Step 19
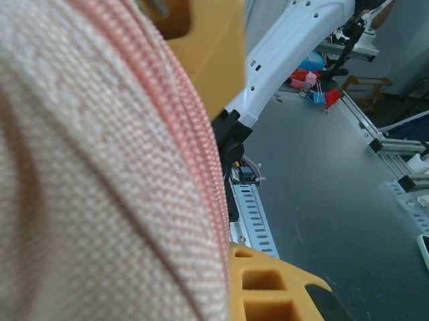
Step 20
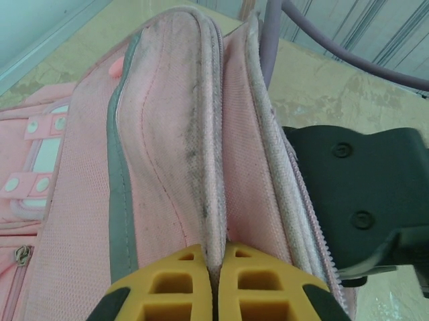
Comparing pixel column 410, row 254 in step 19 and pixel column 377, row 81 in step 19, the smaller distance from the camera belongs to pixel column 410, row 254 in step 19.
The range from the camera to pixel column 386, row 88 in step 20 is 486 millimeters.
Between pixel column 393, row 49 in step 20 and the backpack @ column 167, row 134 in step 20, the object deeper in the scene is pixel column 393, row 49 in step 20.
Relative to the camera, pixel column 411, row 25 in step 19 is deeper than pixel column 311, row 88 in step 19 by 1134 millimeters.
